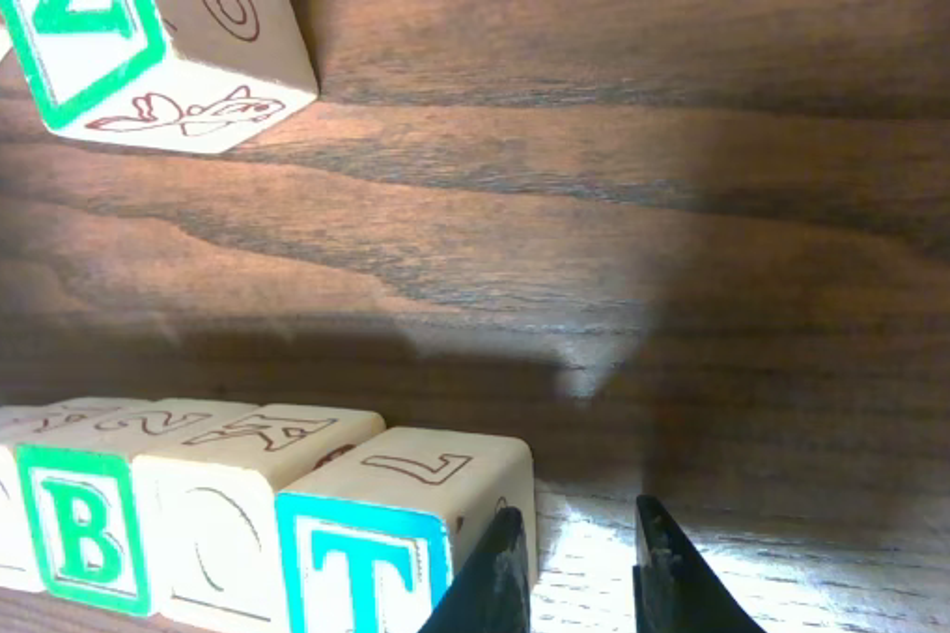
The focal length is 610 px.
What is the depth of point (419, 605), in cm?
8.5
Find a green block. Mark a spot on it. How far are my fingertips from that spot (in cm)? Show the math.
Where the fingertips would meet: at (558, 555), depth ≈ 9.5 cm
Green block: at (77, 492), depth ≈ 10.5 cm
Ahead = object depth − fingertip depth = 10.5 − 9.5 = 1.0 cm
Right of the fingertips ≈ -8.4 cm
Down from the fingertips ≈ -0.7 cm
Straight-line distance = √(ahead² + right² + down²) = √(1.0² + (-8.4)² + (-0.7)²) = 8.5 cm
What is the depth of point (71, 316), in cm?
14.4
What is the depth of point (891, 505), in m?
0.090
